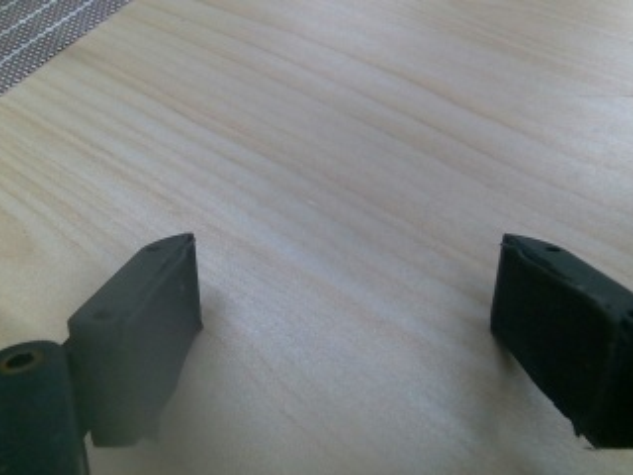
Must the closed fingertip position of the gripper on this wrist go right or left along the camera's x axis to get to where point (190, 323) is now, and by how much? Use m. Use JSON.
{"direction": "left", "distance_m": 0.035}

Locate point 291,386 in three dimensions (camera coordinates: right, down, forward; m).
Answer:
(-0.006, 0.034, 0.096)

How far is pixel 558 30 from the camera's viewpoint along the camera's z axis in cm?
16.1

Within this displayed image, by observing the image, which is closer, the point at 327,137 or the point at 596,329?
the point at 596,329

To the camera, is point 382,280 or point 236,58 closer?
point 382,280

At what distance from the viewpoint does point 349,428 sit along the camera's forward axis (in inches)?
3.64

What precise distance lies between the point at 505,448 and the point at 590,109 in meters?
0.111

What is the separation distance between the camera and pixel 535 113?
0.139m

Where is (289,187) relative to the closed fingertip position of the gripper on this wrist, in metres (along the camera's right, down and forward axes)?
(-0.015, -0.023, 0.011)

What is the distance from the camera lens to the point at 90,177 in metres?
0.124

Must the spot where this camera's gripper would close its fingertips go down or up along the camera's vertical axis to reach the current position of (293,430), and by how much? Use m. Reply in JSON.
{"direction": "down", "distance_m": 0.033}

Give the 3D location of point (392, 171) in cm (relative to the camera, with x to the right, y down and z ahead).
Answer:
(2.2, -2.0, 12.7)

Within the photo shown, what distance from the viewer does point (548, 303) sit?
0.077 meters

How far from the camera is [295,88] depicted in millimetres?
143

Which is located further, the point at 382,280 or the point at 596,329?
the point at 382,280

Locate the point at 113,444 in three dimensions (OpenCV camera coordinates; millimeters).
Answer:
(-29, 30, 61)

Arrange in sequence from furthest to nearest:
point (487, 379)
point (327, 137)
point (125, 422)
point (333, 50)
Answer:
point (333, 50) → point (327, 137) → point (487, 379) → point (125, 422)

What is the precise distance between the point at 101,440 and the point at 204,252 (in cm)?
5.8

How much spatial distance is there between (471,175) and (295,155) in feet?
0.172

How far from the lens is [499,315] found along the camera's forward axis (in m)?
0.100

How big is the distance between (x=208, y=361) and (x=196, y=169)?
0.187 feet

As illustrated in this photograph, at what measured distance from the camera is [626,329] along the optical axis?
0.206 feet

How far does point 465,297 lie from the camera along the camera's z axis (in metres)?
0.108

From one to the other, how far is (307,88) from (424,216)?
0.060 m

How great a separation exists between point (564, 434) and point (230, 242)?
8.9 centimetres

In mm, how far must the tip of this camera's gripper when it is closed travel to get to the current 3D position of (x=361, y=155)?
38

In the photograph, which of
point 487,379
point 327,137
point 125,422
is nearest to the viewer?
point 125,422
